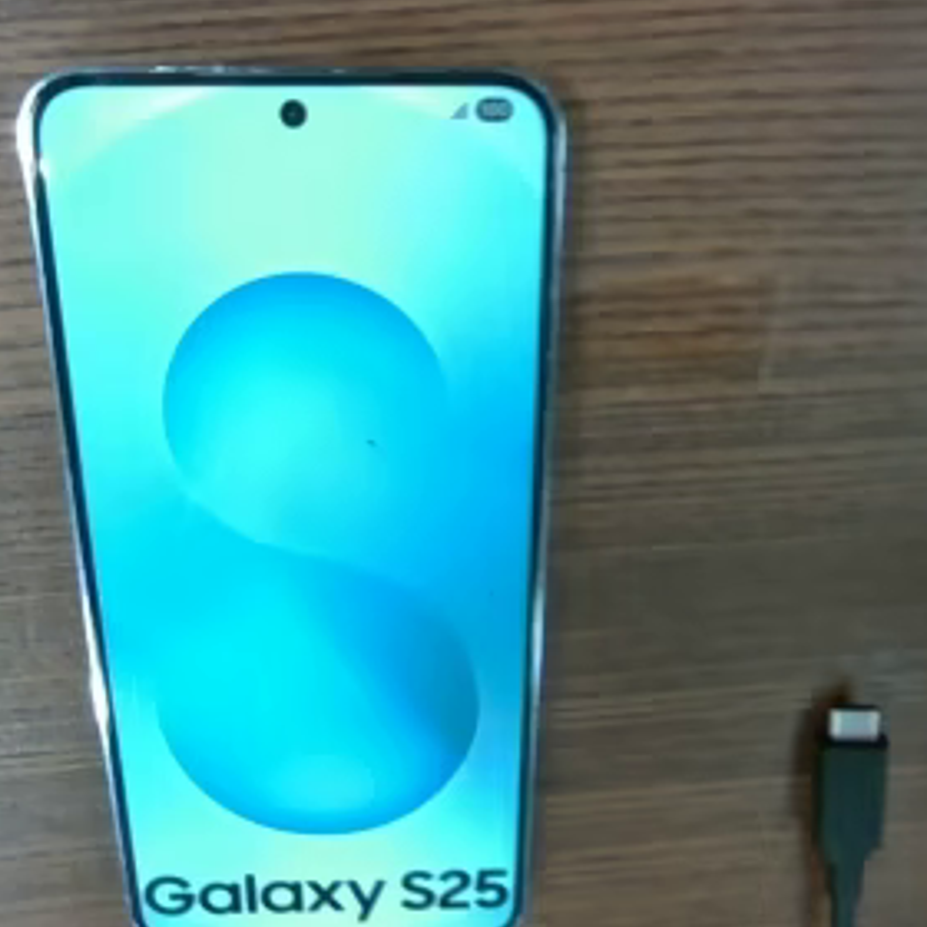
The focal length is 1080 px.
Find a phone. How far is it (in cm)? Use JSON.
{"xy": [296, 220], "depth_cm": 14.4}
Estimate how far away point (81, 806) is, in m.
0.186
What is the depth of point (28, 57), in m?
0.142
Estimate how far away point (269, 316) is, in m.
0.149
